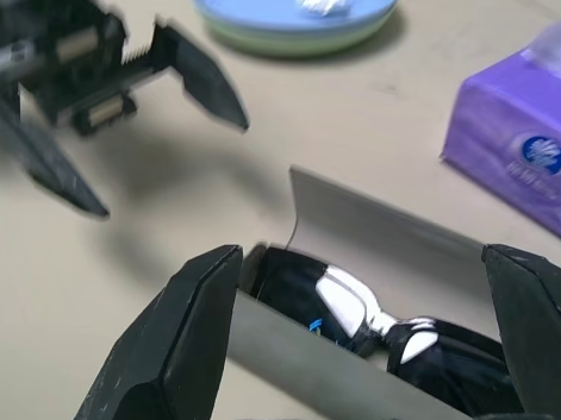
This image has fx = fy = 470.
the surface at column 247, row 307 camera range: 21cm
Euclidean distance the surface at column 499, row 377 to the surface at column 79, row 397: 18cm
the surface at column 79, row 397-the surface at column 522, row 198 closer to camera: The surface at column 79, row 397
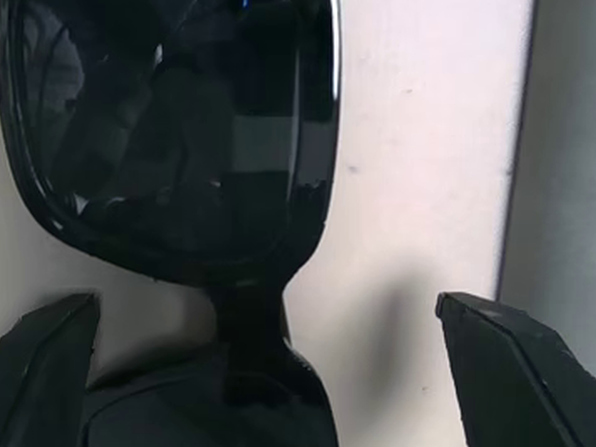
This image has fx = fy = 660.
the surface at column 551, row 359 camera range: 10cm
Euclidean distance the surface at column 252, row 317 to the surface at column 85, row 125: 5cm
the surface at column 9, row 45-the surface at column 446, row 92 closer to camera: The surface at column 9, row 45
